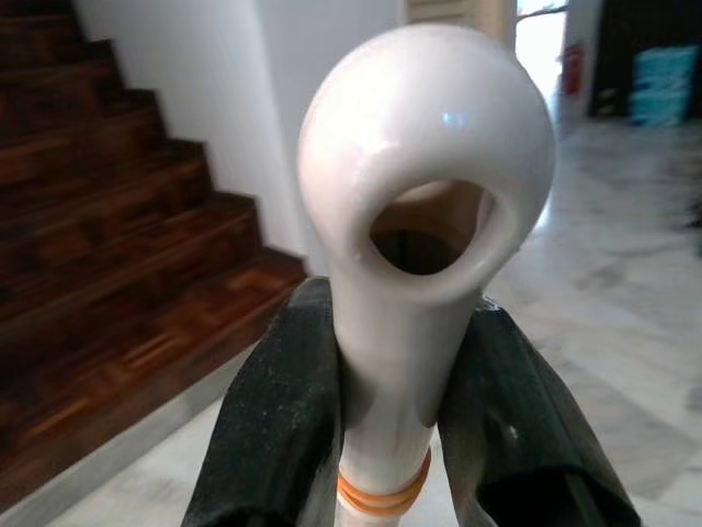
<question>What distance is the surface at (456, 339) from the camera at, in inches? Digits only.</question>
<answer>2.7</answer>
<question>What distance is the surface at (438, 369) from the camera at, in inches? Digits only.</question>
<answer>2.8</answer>
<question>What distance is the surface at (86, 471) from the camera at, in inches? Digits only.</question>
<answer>35.0</answer>
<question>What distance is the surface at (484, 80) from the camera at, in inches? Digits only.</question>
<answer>2.9</answer>
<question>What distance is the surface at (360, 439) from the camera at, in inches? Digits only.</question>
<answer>3.3</answer>
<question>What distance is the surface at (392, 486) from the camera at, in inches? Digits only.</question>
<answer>3.9</answer>
